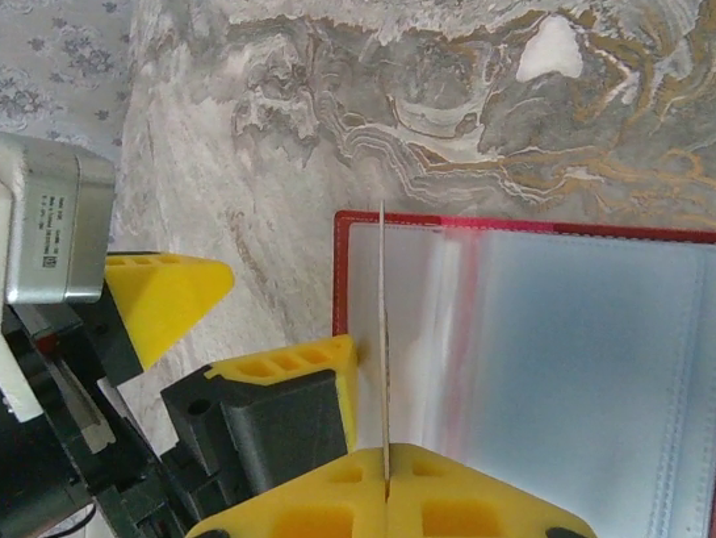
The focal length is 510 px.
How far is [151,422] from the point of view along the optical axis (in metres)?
0.450

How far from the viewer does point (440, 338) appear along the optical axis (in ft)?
0.570

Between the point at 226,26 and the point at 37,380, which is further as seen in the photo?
the point at 226,26

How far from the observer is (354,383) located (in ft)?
0.597

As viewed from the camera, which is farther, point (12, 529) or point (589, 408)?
point (12, 529)

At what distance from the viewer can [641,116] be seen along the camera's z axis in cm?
12.1

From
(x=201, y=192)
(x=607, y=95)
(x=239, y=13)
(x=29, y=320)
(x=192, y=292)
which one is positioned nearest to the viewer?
(x=607, y=95)

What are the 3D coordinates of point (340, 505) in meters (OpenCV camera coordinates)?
(-0.002, 0.033, 0.071)

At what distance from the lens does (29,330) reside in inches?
6.95

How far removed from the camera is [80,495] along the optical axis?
0.536ft

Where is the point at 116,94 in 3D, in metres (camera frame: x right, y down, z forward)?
(-0.273, -0.198, 0.593)

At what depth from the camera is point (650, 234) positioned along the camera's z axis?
4.66 inches

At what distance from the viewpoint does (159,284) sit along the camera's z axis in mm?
244

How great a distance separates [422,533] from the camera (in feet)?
0.205

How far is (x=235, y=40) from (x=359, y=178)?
168 millimetres

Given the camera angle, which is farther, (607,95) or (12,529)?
(12,529)

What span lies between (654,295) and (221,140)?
0.933 ft

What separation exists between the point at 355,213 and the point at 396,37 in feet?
0.229

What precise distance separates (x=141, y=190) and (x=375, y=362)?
381 millimetres

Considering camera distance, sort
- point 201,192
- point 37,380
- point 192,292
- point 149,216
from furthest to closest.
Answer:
1. point 149,216
2. point 201,192
3. point 192,292
4. point 37,380

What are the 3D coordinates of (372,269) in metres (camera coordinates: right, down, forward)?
(0.006, 0.000, 0.199)

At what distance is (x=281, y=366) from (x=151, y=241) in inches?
13.20

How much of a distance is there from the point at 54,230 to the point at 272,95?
0.547 ft
